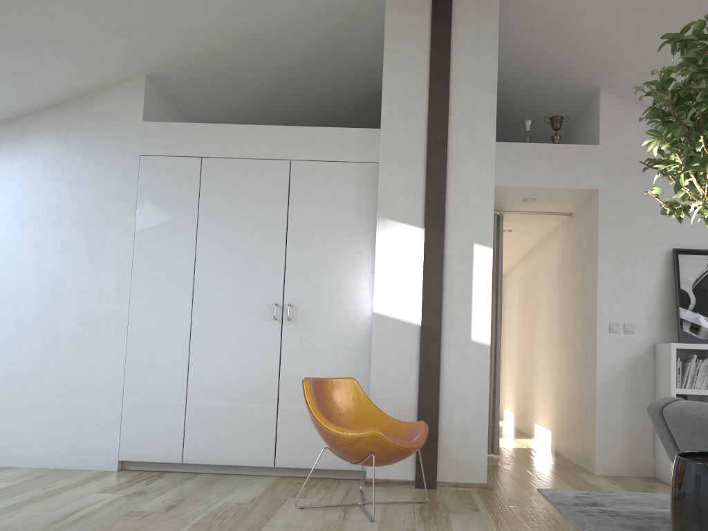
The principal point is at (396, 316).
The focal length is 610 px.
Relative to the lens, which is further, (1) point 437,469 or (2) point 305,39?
(2) point 305,39

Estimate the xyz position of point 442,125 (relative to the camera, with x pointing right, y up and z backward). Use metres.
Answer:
(0.32, 1.32, -4.24)

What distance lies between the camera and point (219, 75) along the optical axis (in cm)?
481

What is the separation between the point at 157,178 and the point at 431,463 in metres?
2.79

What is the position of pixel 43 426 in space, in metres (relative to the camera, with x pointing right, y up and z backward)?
(-2.47, -0.77, -4.28)

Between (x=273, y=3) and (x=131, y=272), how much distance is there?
2112 mm

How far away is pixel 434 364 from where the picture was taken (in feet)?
13.5

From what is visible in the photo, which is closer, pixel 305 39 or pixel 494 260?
pixel 305 39

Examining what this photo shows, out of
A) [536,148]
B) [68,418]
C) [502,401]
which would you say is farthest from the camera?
[502,401]

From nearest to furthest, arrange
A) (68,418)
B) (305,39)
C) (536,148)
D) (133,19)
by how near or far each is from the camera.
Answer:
(133,19) < (68,418) < (305,39) < (536,148)

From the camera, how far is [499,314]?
5744 mm

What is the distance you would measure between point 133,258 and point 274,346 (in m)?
1.19

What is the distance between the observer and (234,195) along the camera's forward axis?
4396 mm

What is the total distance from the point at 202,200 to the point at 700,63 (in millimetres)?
3429

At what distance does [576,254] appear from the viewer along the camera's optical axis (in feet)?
18.4

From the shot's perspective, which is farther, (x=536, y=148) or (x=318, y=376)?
(x=536, y=148)

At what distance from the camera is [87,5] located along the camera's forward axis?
3.62 m

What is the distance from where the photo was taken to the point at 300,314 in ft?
14.2

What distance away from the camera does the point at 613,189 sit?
5.01 meters

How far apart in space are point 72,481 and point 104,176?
2.12 m

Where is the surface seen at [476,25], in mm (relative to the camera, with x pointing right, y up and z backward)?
(558, 2044, -4308)

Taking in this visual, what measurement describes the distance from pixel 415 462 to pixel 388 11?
3133 mm

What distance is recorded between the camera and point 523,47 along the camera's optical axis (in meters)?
4.98
